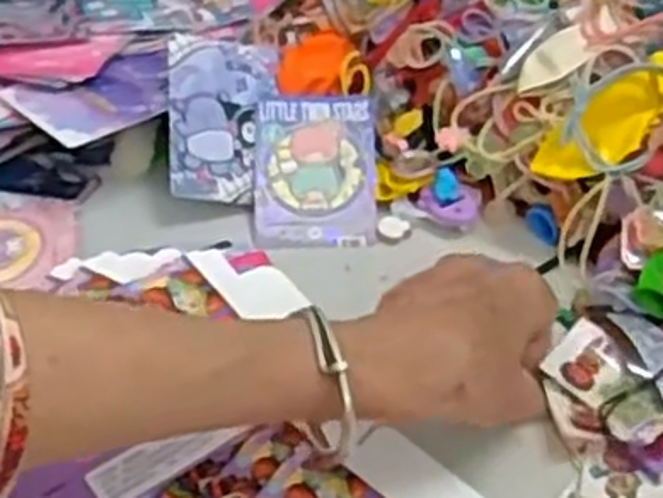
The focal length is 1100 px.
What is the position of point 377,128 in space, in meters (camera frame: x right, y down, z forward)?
(0.025, -0.064, 0.595)

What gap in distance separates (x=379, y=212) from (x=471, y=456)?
159 mm

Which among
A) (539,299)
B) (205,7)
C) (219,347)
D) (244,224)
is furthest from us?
(205,7)

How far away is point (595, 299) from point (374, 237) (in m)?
0.12

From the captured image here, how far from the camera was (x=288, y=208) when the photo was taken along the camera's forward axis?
1.879 feet

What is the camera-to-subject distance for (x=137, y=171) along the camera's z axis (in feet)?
2.01

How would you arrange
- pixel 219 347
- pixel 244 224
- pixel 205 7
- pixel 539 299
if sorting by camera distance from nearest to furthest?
1. pixel 219 347
2. pixel 539 299
3. pixel 244 224
4. pixel 205 7

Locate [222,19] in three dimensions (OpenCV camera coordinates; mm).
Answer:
(-63, -133, 652)

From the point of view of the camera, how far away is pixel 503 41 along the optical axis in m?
0.59

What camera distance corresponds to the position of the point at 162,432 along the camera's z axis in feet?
1.16

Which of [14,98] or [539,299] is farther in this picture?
[14,98]

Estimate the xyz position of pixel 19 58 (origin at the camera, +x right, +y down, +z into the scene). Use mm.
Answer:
(-167, -101, 607)

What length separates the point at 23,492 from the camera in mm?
389

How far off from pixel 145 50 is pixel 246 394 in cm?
32.6

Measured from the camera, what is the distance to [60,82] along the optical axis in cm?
59.6

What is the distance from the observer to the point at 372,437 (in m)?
0.44

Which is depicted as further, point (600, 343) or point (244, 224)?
point (244, 224)

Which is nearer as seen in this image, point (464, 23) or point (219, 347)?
point (219, 347)

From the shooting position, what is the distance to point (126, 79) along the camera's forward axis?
0.60 metres

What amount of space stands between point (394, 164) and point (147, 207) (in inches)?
5.22

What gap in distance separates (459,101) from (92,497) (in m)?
0.29

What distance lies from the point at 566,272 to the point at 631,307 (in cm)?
4.5

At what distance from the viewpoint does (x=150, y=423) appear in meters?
0.34
